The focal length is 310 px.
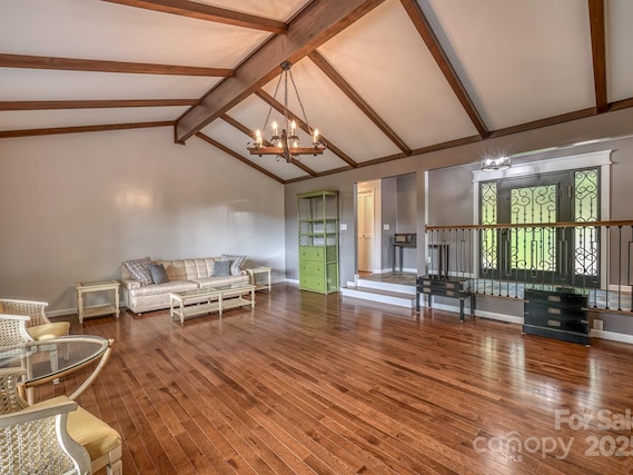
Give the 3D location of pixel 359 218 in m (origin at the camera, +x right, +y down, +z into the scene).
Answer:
(1.18, -0.52, 8.53)

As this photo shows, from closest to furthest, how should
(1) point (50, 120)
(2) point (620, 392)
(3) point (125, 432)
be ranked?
(3) point (125, 432) → (2) point (620, 392) → (1) point (50, 120)

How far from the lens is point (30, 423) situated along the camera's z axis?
122 centimetres

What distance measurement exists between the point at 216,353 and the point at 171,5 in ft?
11.2

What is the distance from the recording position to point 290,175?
7995mm

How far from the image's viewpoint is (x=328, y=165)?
699 cm

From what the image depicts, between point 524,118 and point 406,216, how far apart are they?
3.93 metres

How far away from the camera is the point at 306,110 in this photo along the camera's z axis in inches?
206

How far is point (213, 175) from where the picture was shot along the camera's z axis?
23.5 feet

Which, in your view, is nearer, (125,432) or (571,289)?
(125,432)

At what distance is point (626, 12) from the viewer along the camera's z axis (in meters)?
2.73

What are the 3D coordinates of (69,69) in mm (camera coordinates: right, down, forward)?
(-2547, -1732, 3196)

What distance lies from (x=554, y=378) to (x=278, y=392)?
2.55 m

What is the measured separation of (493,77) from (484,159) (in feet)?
4.22

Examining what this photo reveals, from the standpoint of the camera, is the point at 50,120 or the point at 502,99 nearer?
the point at 502,99

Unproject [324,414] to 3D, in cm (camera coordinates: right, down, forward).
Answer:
(6, 136, 241)

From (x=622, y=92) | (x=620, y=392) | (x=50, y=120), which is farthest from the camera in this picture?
(x=50, y=120)

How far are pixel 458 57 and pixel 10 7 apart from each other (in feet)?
13.4

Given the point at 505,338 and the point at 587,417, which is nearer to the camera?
the point at 587,417

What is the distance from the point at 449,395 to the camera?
264 cm

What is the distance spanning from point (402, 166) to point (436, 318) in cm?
274

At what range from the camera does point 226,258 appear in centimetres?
688

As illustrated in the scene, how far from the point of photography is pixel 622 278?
4.97 m
